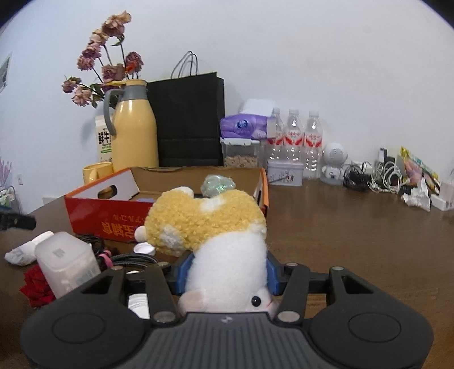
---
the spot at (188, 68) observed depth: 621 mm
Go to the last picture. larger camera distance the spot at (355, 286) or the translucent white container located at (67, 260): The translucent white container located at (67, 260)
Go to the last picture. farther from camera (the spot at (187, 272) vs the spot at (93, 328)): The spot at (187, 272)
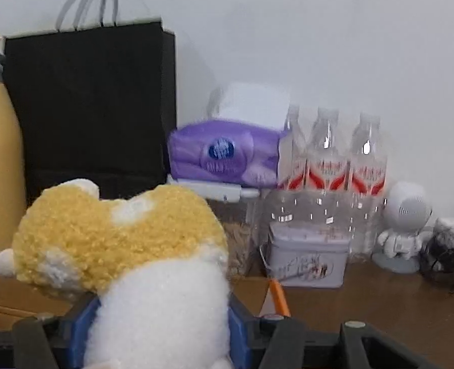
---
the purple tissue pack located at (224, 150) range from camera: 429 mm
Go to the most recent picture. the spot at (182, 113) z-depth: 562 mm
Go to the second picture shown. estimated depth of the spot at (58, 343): 86 mm
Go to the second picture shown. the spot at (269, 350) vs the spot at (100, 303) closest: The spot at (269, 350)
